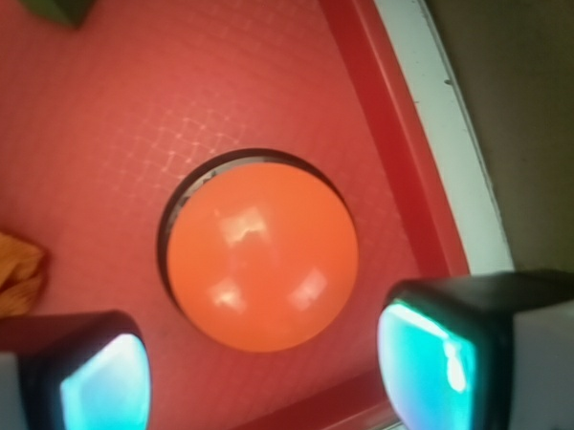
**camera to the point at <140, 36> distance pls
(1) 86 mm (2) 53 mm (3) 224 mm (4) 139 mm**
4

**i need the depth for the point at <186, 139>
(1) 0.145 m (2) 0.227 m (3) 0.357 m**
1

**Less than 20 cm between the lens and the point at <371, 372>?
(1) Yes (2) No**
1

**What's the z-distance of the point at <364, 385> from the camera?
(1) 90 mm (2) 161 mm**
2

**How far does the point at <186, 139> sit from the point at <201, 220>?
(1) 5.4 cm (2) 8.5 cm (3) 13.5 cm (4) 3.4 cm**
1

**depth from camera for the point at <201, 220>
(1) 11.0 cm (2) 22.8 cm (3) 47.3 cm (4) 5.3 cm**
1

